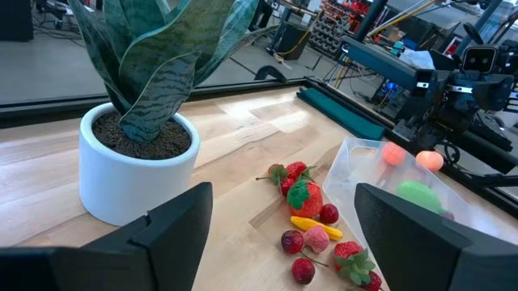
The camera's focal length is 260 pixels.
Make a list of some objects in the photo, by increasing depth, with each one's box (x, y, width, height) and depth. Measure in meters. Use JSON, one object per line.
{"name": "potted snake plant", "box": [69, 0, 207, 226], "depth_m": 0.229}
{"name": "red strawberry", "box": [291, 258, 24, 27], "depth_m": 0.267}
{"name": "red strawberry", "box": [281, 230, 23, 24], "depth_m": 0.295}
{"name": "red strawberry", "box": [333, 241, 30, 30], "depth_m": 0.307}
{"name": "pink lychee", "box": [304, 226, 25, 27], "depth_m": 0.310}
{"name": "yellow toy banana", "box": [291, 216, 52, 25], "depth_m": 0.331}
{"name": "red strawberry", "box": [287, 179, 36, 39], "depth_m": 0.343}
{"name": "red strawberry", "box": [320, 204, 19, 20], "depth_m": 0.350}
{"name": "red strawberry", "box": [280, 178, 15, 18], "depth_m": 0.388}
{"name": "red strawberry", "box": [256, 164, 32, 22], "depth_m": 0.402}
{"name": "red strawberry", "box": [286, 162, 22, 18], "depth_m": 0.408}
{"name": "clear plastic bin", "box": [323, 138, 153, 109], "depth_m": 0.408}
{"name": "orange toy fruit", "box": [381, 142, 24, 24], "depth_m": 0.475}
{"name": "folded green cloth", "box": [298, 88, 86, 53], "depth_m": 0.774}

